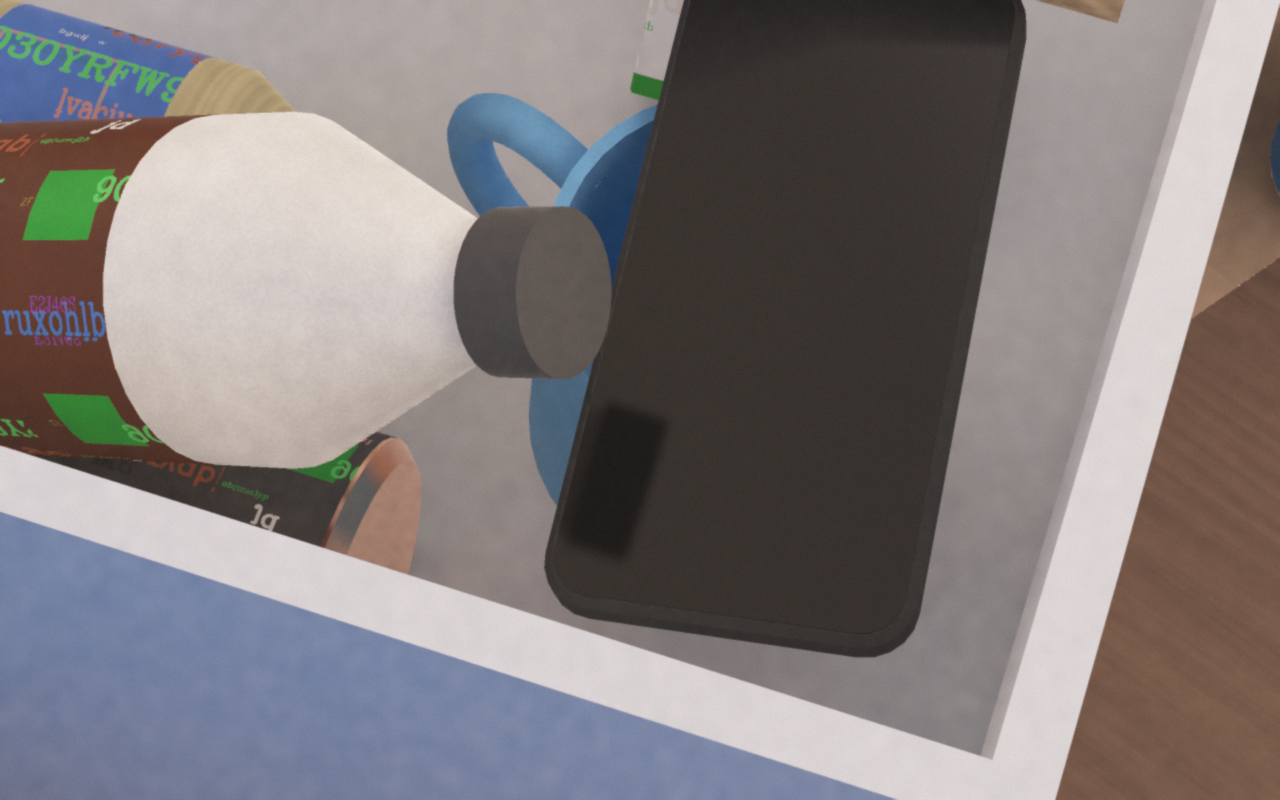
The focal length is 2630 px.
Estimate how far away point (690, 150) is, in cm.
51.3
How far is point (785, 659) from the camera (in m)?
0.62
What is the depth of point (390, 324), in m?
0.46
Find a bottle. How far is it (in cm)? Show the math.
Pixel: (261, 289)
Opposite edges: (305, 113), (305, 467)
Apparent span = 467 - 113 = 354 px
Real span ≈ 6.5 cm
Depth = focal length × real span / apparent span = 2630 × 6.5 / 354 = 48.3 cm
